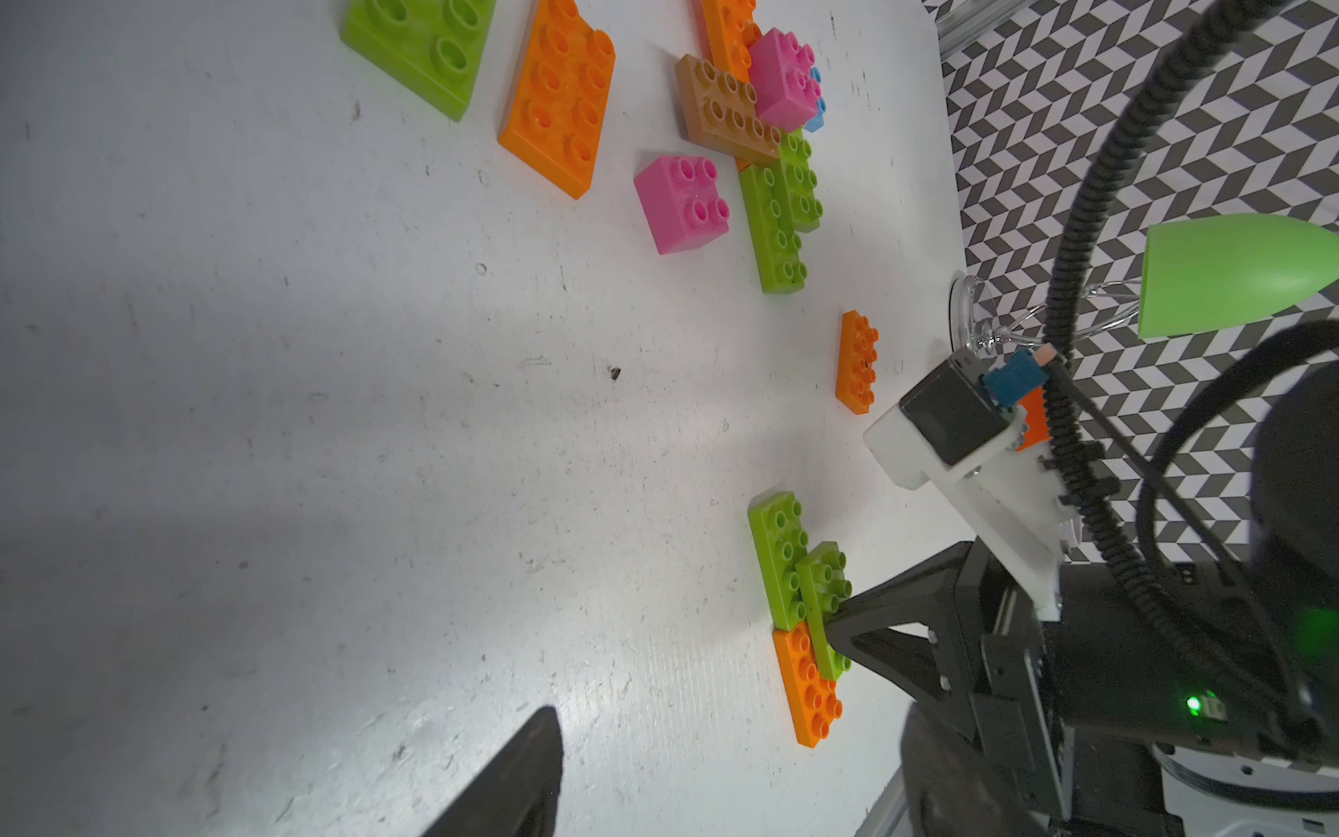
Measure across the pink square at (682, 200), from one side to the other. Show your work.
Physical size ~ 3.6 cm
Edges: (645, 213), (717, 189)
Apparent size = sqrt((717 - 645)**2 + (213 - 189)**2) = 76 px
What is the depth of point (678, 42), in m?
0.238
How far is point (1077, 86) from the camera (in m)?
0.575
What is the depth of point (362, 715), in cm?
12.4
